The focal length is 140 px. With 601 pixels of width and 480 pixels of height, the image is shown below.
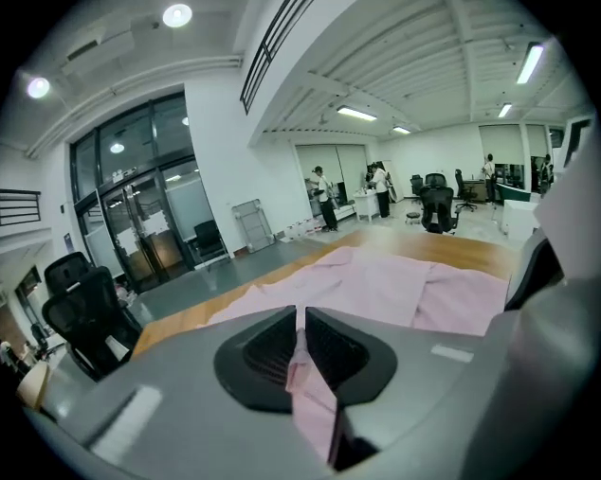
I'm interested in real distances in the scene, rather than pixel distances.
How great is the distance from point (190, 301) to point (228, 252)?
1.404 metres

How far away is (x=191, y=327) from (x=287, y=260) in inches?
83.46

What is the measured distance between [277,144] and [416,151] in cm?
506.1

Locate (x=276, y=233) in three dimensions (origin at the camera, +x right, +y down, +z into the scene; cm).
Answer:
(-59.4, -16.3, 348.3)

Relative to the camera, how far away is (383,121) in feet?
10.309

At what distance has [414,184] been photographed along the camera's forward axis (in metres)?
4.390

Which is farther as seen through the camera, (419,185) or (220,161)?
(419,185)

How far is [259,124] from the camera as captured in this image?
203.4 centimetres

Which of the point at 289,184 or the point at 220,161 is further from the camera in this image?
the point at 289,184

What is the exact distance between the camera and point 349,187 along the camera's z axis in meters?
4.747

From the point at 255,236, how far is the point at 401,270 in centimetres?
311.4

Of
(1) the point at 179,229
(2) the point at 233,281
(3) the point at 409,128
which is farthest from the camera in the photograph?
(3) the point at 409,128

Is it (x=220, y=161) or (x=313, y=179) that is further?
(x=313, y=179)

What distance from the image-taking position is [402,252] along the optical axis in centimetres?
38.1

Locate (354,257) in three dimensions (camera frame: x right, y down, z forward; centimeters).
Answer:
(14.3, 4.8, 36.9)

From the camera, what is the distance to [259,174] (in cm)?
306.6

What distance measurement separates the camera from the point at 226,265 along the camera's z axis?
2778 mm

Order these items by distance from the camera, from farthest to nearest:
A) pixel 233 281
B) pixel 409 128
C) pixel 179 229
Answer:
pixel 409 128
pixel 179 229
pixel 233 281

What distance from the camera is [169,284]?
244.2 centimetres

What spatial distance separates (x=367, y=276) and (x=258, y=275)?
6.838 feet

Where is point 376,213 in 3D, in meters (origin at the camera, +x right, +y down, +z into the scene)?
(2.367, -0.818, 4.112)

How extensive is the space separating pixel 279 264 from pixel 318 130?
12.860 ft

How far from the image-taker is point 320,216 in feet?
13.547
